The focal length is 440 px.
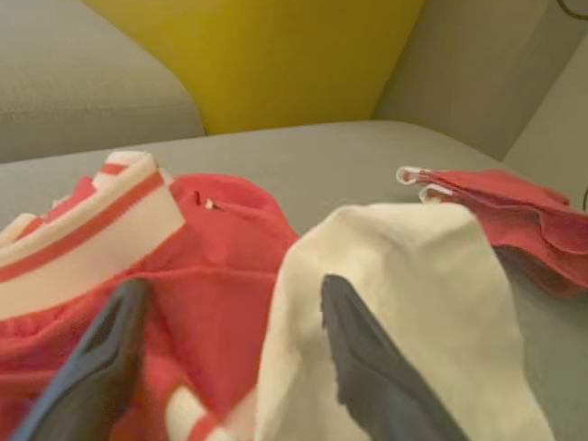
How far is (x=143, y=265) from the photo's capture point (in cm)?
10.5

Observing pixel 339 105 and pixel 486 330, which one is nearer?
pixel 486 330

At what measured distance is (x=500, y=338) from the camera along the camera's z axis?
0.455ft

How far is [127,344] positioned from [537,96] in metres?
0.908

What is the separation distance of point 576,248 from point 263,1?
43.1 centimetres

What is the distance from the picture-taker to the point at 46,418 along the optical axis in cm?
6.0

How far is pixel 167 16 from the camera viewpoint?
2.136ft

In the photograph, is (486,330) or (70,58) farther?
(70,58)

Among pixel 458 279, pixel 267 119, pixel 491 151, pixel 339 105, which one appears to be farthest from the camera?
pixel 491 151

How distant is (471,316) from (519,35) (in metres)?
0.648

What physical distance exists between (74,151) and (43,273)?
1.347ft

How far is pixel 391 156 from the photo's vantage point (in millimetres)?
480

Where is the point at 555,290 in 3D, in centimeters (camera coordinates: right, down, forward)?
(18.4, 5.1, 33.3)

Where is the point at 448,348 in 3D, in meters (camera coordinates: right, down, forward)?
(0.045, 0.038, 0.134)

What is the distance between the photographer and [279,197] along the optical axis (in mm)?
317

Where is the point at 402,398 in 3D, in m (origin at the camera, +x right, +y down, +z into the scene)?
(0.018, 0.029, 0.073)

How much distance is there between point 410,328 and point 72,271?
0.093 metres

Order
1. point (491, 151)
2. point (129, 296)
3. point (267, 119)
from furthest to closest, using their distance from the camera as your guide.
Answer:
point (491, 151), point (267, 119), point (129, 296)

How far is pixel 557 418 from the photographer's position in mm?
238

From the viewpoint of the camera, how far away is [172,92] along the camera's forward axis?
576 mm

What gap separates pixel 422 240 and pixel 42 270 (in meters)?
0.100

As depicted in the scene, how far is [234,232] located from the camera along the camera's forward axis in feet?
0.399
